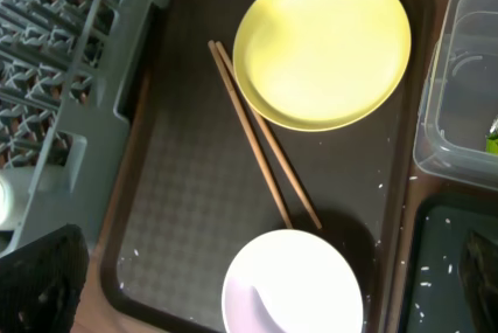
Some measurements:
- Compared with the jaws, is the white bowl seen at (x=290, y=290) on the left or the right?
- In the photo, the white bowl seen at (x=290, y=290) is found to the right of the gripper.
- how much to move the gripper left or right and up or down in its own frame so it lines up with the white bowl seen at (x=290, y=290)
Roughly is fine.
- Aligning the claw with the white bowl seen at (x=290, y=290) in the gripper's own frame takes 2 cm to the right and 21 cm down.
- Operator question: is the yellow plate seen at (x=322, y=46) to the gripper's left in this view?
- No
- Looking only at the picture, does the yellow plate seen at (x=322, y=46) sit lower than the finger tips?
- No.
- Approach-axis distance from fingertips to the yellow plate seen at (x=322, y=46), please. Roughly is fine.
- The forward distance from the fingertips along the approach axis to the yellow plate seen at (x=322, y=46) is 34 cm.
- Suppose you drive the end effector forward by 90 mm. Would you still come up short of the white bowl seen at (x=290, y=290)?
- Yes
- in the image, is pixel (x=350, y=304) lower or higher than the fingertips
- Pixel (x=350, y=304) is lower in the image.
